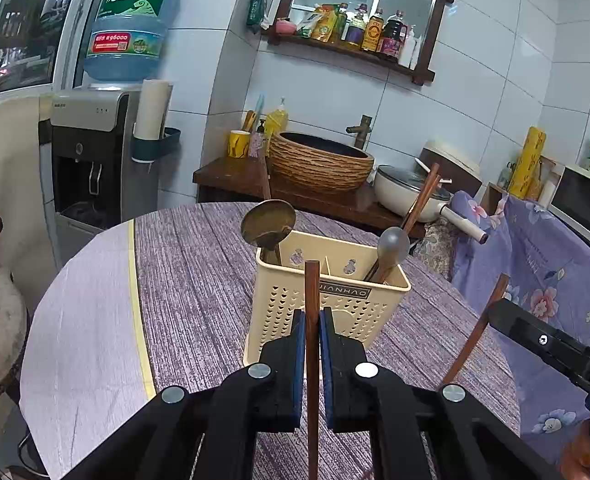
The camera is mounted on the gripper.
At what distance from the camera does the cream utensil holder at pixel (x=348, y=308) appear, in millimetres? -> 245 millimetres
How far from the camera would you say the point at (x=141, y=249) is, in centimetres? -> 43.0 centimetres
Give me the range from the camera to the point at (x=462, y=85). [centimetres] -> 99.7 centimetres
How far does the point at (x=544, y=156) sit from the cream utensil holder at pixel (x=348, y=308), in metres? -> 1.344 metres
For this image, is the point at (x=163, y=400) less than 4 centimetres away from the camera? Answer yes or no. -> no
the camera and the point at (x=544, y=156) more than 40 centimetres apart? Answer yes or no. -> yes
